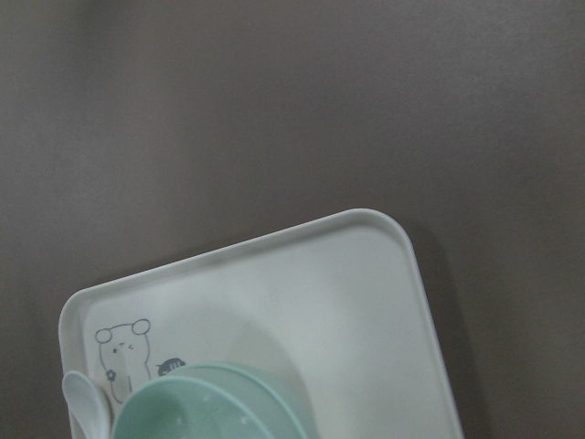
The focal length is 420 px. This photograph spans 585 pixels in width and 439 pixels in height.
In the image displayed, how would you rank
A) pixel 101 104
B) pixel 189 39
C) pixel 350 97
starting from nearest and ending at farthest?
pixel 350 97 < pixel 189 39 < pixel 101 104

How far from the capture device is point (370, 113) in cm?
29.1

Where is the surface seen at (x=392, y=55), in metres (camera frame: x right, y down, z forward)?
(0.068, -0.112, 0.290)

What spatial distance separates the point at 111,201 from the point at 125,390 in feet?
0.52

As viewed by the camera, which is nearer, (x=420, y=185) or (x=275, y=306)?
(x=420, y=185)

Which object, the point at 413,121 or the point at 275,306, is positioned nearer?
the point at 413,121

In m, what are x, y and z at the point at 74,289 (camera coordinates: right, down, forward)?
(-0.196, 0.064, 0.377)

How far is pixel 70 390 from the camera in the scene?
0.35m

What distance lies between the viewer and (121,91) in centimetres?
37.7

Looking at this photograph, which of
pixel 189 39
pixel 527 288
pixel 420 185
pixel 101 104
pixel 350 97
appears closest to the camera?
pixel 527 288

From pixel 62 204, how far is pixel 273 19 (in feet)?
0.83

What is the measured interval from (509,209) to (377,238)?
0.267 ft

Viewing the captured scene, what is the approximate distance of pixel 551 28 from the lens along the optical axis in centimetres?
25.7

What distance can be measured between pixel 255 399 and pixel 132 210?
200 mm

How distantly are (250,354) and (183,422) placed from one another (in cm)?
6.3

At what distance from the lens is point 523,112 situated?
0.26m

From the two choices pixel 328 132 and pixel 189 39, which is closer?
pixel 328 132

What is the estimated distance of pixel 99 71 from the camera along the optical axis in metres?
0.39

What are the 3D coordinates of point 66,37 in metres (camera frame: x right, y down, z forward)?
(-0.221, -0.175, 0.409)

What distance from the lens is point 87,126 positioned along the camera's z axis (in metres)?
0.39

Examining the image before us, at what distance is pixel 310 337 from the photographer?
292mm

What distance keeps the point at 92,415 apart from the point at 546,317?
0.34m

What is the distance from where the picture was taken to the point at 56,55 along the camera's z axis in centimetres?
41.2
